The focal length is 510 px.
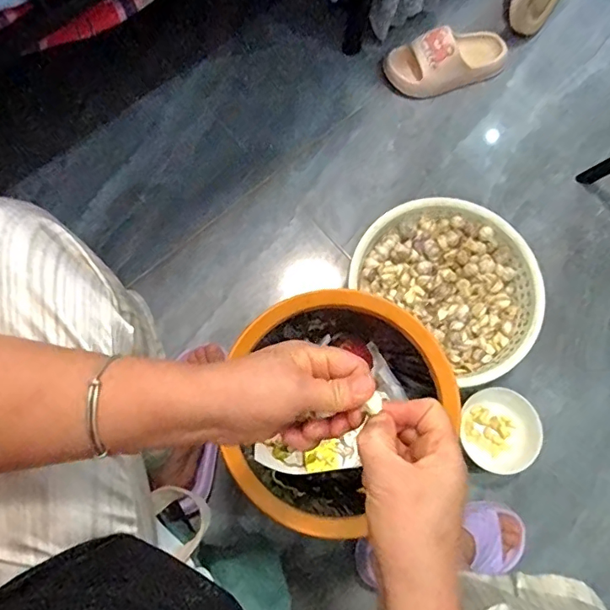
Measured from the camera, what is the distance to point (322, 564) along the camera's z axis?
0.756 m

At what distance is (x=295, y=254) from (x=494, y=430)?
1.423 ft

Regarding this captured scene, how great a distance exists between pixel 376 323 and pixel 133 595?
413mm

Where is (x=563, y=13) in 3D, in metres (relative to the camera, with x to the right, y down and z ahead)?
(0.524, -0.592, 1.028)

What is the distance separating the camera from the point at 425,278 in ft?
2.666

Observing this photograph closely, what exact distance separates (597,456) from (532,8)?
2.674 feet

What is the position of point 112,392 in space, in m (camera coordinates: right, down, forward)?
(-0.123, 0.056, 0.324)

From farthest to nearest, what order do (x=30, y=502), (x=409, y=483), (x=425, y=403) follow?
(x=30, y=502) > (x=425, y=403) > (x=409, y=483)

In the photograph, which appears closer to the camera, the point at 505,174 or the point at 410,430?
the point at 410,430

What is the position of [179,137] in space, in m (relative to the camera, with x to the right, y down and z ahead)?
(-0.229, -0.307, 0.929)

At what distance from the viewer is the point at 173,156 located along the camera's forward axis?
3.017ft

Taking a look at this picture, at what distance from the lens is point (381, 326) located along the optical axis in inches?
26.51

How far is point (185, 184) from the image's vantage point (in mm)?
907

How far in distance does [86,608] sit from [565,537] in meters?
0.689

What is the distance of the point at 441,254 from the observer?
81.0 centimetres

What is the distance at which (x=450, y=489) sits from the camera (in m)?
0.309

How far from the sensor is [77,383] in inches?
12.56

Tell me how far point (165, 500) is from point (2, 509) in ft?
0.577

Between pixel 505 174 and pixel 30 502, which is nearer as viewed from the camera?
pixel 30 502

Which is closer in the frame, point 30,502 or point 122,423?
point 122,423

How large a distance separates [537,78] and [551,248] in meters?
0.356

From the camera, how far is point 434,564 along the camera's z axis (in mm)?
286

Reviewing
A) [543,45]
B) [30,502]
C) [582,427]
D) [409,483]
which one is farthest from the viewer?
[543,45]
